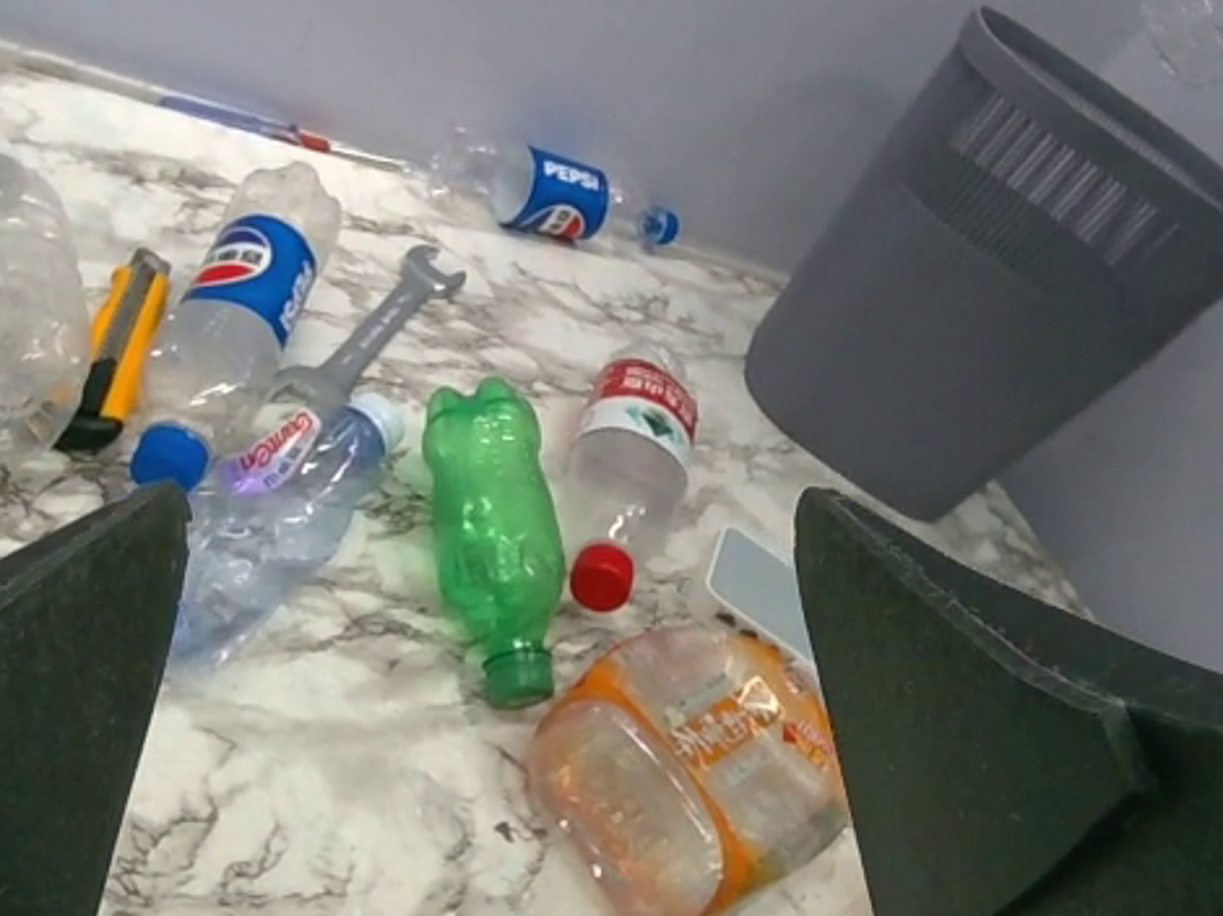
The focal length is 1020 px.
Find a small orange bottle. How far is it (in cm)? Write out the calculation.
Location: (688, 766)
Opposite edges: (619, 644), (761, 887)
Apparent size = sqrt((761 - 619)^2 + (887 - 644)^2) = 281 px
Physical size: about 11.3 cm
Distance = focal length * physical size / apparent size = 1020 * 11.3 / 281 = 41.0 cm
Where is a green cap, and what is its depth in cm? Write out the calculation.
Location: (519, 675)
Opposite edges: (485, 679), (552, 679)
Apparent size = 552 - 485 = 67 px
Physical size: about 3.0 cm
Distance = focal length * physical size / apparent size = 1020 * 3.0 / 67 = 45.7 cm
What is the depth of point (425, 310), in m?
0.66
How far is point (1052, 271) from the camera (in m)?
0.64
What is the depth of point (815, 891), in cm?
48.2
